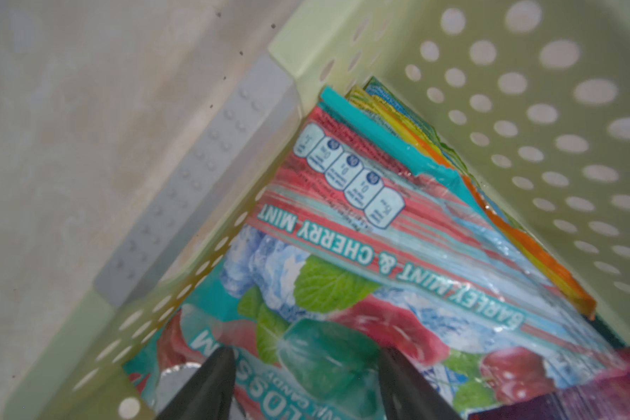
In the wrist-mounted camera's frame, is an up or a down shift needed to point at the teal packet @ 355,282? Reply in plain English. Needs to go up.
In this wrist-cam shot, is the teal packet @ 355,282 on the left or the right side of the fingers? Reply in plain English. Right!
